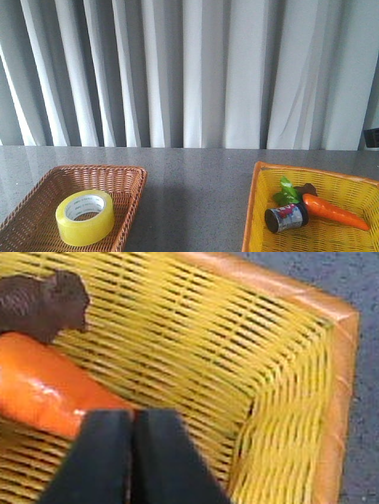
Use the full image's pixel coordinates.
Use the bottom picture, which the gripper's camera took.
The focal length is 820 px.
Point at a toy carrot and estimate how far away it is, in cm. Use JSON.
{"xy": [41, 384], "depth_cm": 40.0}
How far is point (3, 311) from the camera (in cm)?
43.0
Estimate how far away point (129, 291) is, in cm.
47.1
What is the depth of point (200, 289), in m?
0.461
